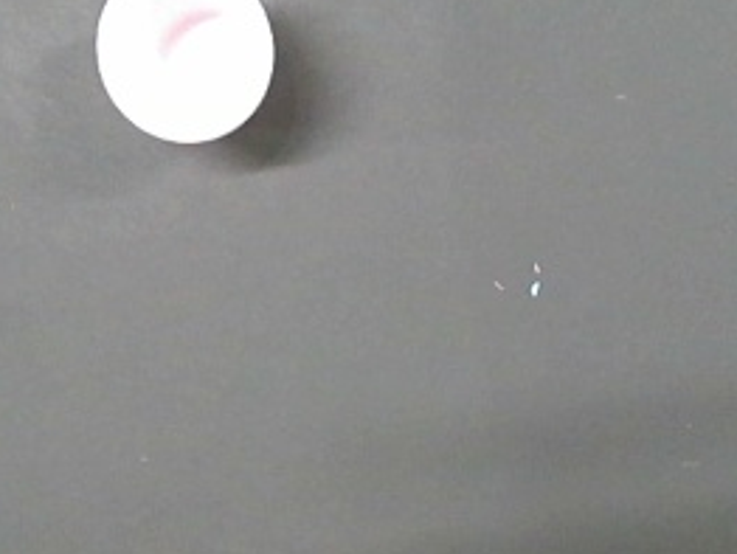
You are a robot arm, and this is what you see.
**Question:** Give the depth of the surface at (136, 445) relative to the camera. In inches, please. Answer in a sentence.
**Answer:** Relative to the camera, the surface at (136, 445) sits at a depth of 22.6 in.

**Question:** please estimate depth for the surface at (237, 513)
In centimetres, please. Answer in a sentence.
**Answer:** The surface at (237, 513) is at a depth of 57.8 cm.

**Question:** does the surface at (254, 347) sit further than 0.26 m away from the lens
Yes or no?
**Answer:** Yes.

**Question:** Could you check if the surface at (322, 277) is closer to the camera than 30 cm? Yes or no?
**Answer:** No.

